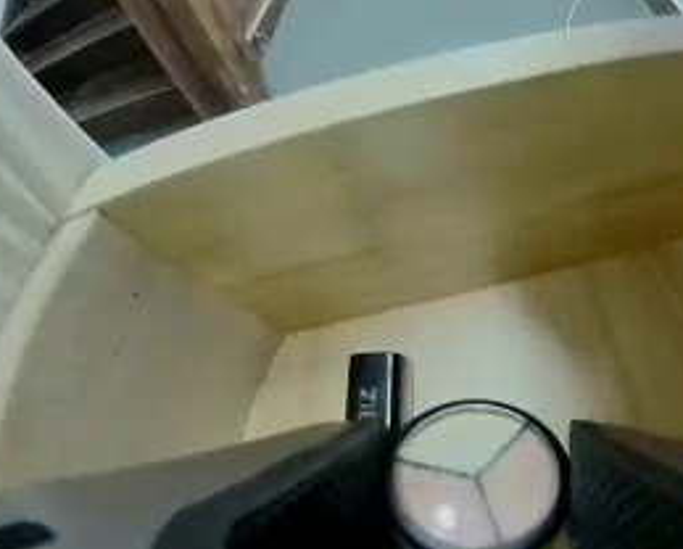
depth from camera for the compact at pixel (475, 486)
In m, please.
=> 0.092 m.
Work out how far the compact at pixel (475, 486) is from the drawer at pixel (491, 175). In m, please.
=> 0.081 m.
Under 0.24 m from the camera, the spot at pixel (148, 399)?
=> Yes.
